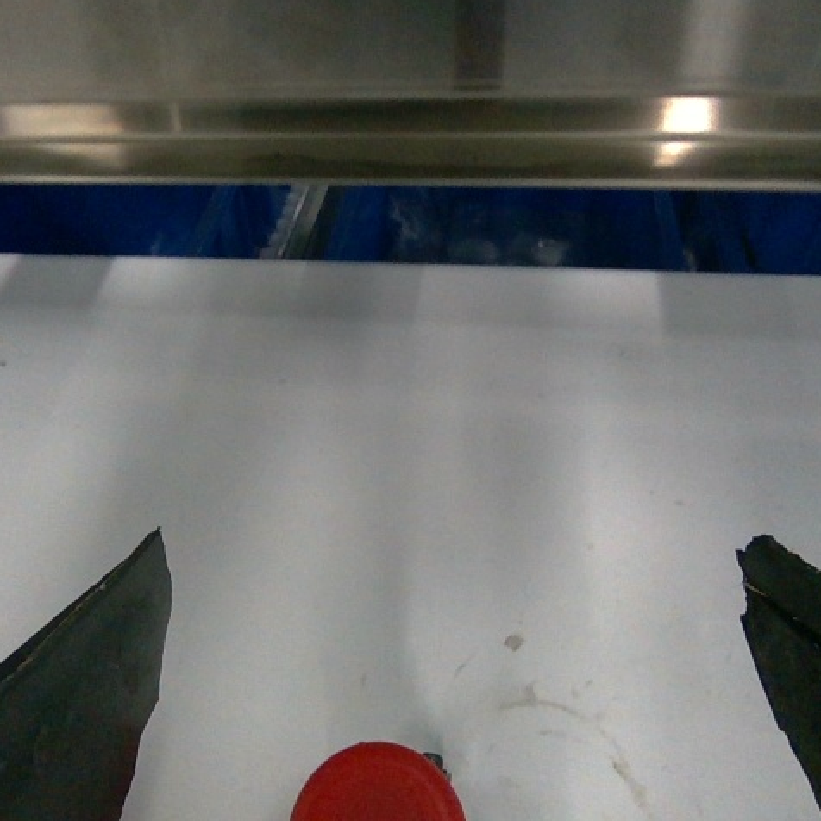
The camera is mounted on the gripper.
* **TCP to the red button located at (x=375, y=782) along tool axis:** 1 cm
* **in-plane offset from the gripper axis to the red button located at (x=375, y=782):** 1 cm left, then 7 cm down
